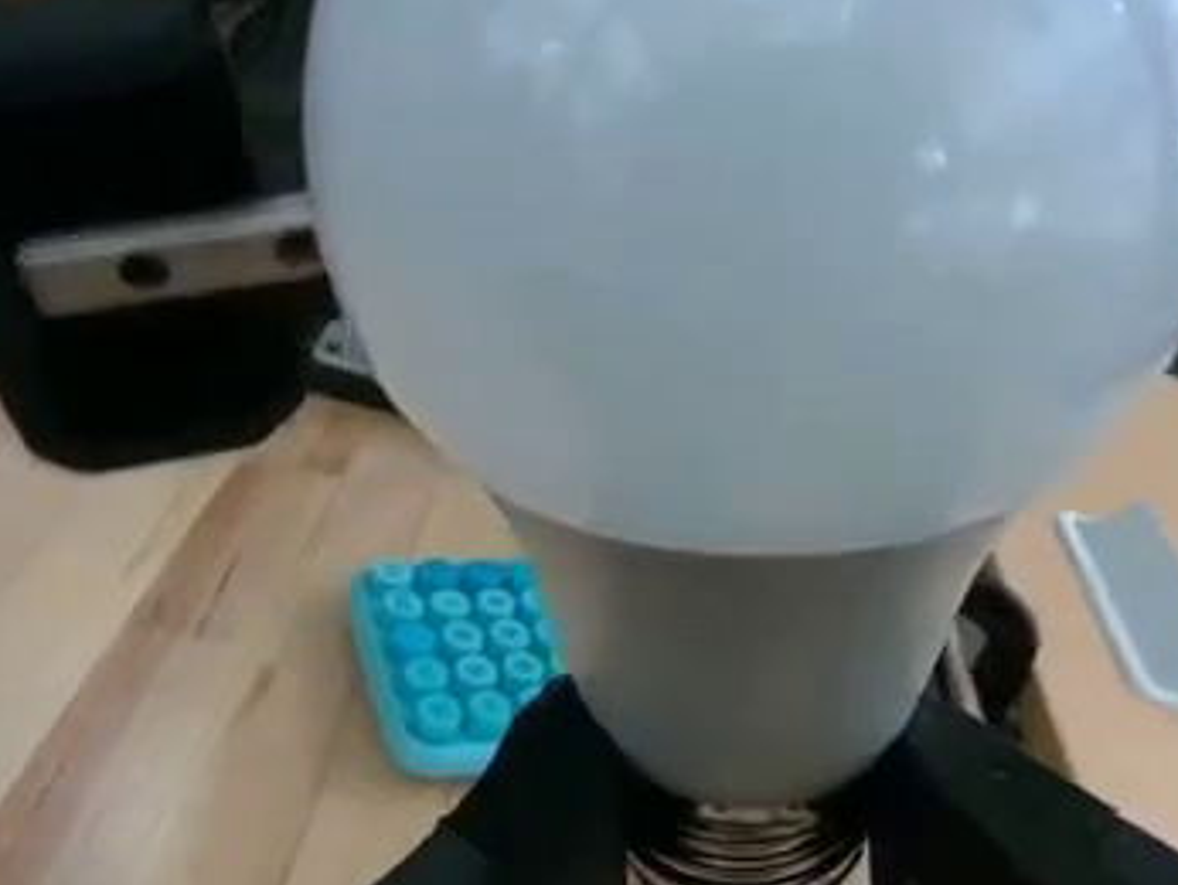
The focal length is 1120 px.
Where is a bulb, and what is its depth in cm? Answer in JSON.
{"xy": [781, 195], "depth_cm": 5.8}
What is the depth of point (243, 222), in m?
0.148
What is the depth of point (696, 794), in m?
0.092
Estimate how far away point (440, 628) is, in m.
0.444
